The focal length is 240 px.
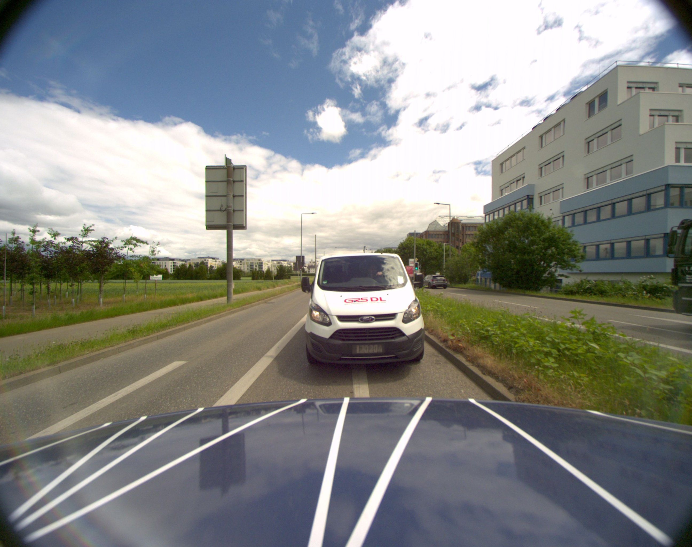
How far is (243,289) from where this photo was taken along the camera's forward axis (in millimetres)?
30062

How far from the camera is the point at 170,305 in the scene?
55.7ft

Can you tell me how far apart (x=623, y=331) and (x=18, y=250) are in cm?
3653

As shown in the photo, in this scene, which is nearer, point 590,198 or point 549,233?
point 549,233

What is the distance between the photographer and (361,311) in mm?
3496

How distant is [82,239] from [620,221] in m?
45.0

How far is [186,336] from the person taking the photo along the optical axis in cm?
696

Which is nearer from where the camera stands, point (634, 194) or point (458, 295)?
point (458, 295)

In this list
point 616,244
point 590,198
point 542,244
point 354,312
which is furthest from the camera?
point 590,198

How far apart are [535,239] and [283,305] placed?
16.2 metres

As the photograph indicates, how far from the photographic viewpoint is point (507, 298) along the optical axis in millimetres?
14980

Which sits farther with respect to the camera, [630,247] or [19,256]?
[630,247]

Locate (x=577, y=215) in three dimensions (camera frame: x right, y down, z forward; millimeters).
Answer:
(25395, -6725, 26758)

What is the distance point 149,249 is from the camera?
19.4m

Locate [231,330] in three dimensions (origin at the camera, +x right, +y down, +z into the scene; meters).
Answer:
(-3.59, 1.68, 7.54)

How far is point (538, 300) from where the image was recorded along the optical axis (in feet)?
45.1

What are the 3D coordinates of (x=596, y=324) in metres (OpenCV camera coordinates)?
(7.72, 1.49, 7.53)

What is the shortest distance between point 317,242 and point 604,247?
4788cm

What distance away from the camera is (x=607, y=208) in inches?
1060

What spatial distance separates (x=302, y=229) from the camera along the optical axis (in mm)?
34076

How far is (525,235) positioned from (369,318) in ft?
70.7

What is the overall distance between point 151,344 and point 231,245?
7770mm

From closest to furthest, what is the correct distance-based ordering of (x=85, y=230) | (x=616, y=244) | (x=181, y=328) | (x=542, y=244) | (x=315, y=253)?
(x=181, y=328)
(x=542, y=244)
(x=85, y=230)
(x=616, y=244)
(x=315, y=253)
